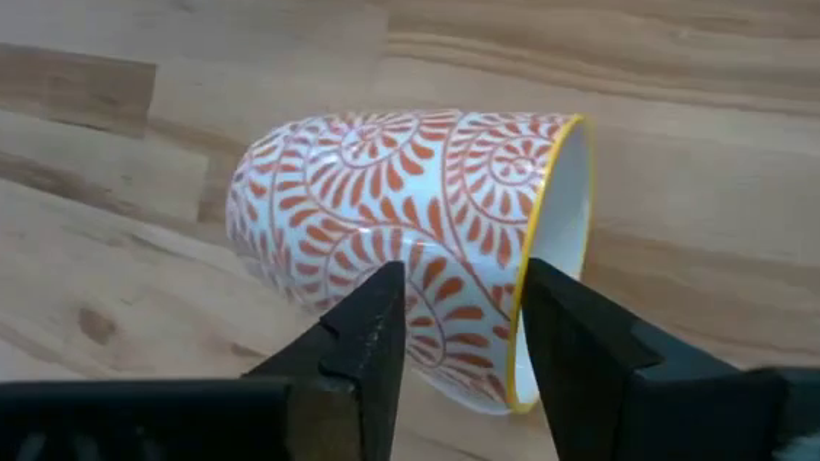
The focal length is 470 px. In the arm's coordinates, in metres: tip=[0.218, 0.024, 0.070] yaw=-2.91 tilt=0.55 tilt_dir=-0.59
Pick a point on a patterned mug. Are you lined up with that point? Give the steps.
Patterned mug: at (445, 191)
Spot straight below the gripper: (465, 280)
Offset right in the picture ≈ -0.004 m
Offset up in the picture ≈ 0.021 m
Picture right, in the arm's axes = (cos(yaw), sin(yaw)) = (cos(-2.91), sin(-2.91)) = (-0.973, -0.230)
Picture up, in the arm's axes = (-sin(yaw), cos(yaw)) = (0.230, -0.973)
Move = offset right · picture right + offset up · picture up = -0.004 · (-0.973, -0.230) + 0.021 · (0.230, -0.973) = (0.009, -0.020) m
Goal = tip + move = (0.218, 0.024) + (0.009, -0.020) = (0.227, 0.004) m
Length of the move = √(0.009² + (-0.020)²) = 0.022 m
Lined up (within 0.02 m)? 0.022 ≥ 0.02, so no
